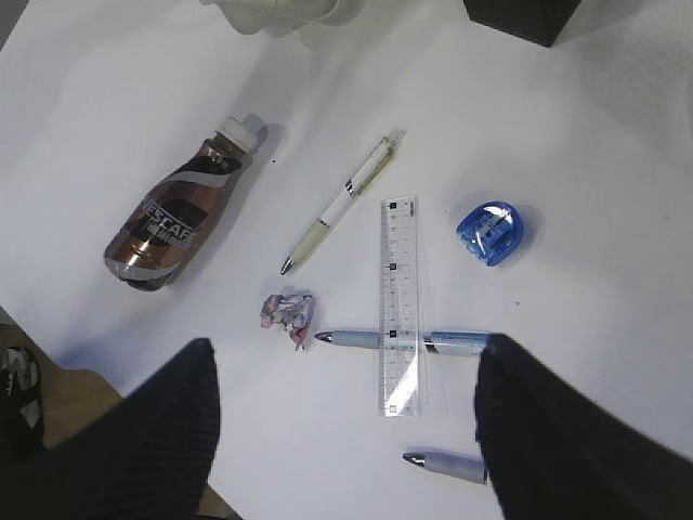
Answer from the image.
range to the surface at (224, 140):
0.458 metres
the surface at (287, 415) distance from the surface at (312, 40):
0.330 metres
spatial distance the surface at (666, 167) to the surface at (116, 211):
0.489 metres
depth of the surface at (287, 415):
0.407 metres
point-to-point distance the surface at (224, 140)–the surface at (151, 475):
0.402 metres
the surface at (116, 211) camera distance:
0.552 metres
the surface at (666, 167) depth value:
0.339 metres
